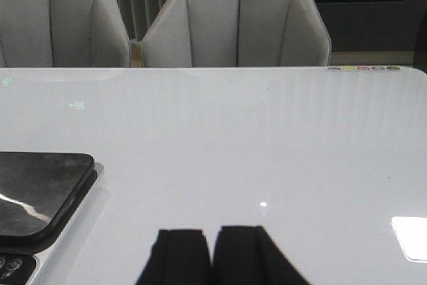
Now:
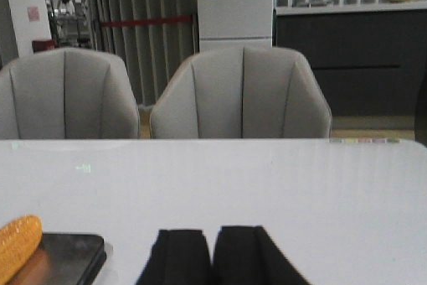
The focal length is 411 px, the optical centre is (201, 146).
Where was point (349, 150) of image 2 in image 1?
[347, 77]
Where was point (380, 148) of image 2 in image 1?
[379, 75]
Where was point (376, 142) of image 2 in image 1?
[375, 69]
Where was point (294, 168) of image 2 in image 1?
[290, 94]
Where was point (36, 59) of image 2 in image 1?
out of view
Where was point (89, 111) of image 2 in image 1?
[77, 40]
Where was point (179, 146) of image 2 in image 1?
[172, 73]
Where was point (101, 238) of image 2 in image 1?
[91, 157]
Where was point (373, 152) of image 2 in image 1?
[372, 79]
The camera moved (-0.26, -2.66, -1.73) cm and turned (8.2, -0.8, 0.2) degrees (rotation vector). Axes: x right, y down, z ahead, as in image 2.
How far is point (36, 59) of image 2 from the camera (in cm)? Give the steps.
In image 1: out of view, so can't triangulate
Estimated depth ≈ 124.0 cm
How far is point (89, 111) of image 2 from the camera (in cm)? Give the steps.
In image 1: (77, 40)
Lens distortion: small
Corrected for the turn = (77, 40) rotated by (-8.2, 0.8, -0.2) degrees = (86, 102)
Shift in y = 102 - 111 = -9 px, too small to triangulate
Estimated depth ≈ 122.4 cm
